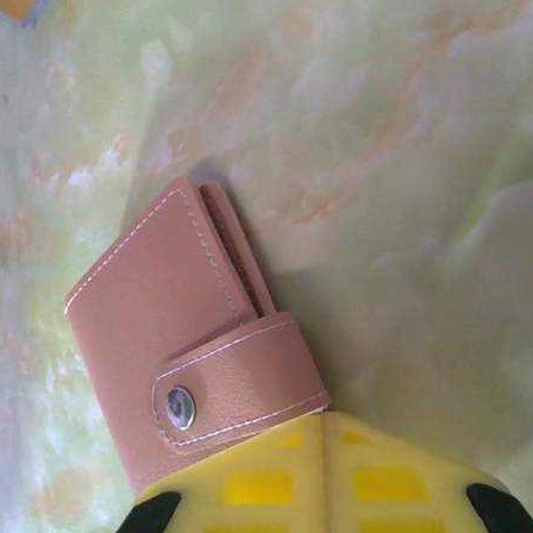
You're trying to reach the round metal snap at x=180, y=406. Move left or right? The lateral correction needed for the round metal snap at x=180, y=406 is to the left.
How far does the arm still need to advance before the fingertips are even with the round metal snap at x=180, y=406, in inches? Looking down the gripper's axis, the fingertips are behind the round metal snap at x=180, y=406 by 0.6 inches.
